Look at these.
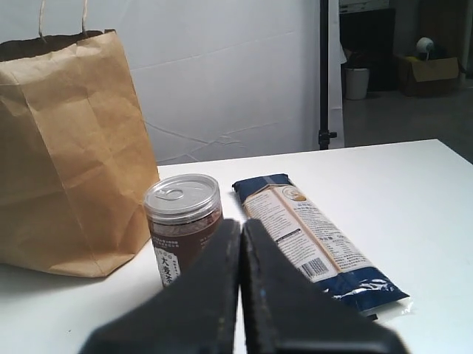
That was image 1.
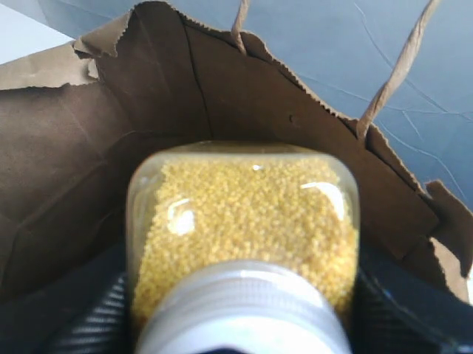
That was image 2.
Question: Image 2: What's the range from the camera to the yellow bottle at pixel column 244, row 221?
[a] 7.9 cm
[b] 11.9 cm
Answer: a

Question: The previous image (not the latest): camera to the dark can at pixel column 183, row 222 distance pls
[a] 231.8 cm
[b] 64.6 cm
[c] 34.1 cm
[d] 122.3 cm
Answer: c

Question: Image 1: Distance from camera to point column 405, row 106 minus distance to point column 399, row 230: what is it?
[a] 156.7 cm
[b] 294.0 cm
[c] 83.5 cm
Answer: b

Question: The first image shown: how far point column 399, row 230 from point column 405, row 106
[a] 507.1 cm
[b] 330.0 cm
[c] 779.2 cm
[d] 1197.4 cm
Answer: b

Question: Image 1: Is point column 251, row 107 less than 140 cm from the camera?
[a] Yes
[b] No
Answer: a

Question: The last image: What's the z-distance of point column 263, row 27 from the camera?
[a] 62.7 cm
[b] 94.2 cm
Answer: a

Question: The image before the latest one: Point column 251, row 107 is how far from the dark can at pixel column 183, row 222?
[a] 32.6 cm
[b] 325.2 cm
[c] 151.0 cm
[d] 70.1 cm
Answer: d

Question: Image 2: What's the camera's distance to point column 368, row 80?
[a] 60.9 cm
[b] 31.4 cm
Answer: a

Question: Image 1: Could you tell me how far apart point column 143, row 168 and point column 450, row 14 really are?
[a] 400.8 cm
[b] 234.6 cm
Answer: a

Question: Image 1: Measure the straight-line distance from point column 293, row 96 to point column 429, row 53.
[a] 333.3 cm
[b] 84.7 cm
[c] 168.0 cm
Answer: a

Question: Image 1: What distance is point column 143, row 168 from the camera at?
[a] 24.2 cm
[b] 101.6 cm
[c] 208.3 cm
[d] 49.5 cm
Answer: d

